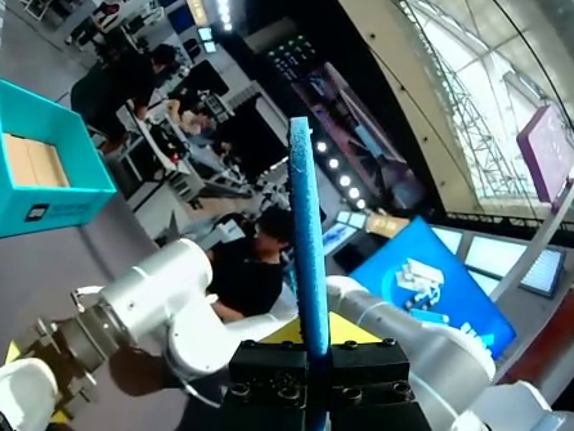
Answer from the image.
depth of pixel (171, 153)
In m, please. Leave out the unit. 2.0
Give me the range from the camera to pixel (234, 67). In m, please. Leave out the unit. 5.2
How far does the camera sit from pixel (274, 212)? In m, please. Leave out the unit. 1.5
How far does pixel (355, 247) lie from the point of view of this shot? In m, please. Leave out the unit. 5.6
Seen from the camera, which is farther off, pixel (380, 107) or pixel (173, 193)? pixel (380, 107)
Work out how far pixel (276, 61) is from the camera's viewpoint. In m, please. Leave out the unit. 5.2
